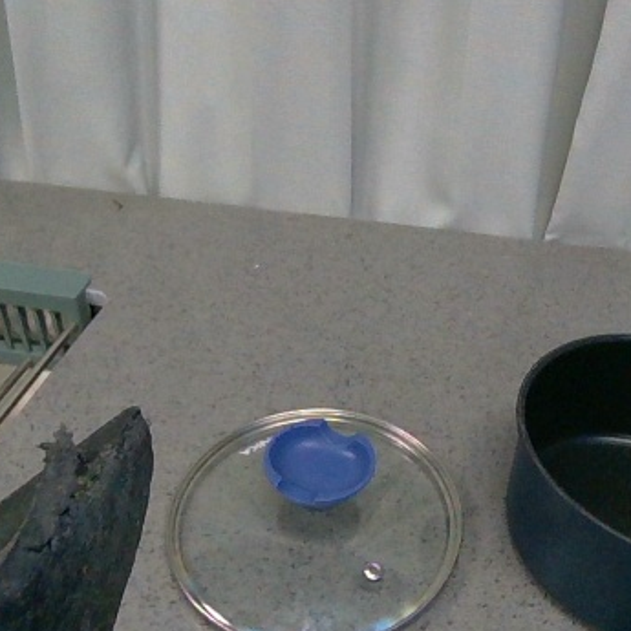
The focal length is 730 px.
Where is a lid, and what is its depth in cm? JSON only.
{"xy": [297, 578], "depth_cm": 38.9}
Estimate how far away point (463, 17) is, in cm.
62.2
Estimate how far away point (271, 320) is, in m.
0.589
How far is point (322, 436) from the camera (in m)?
0.409
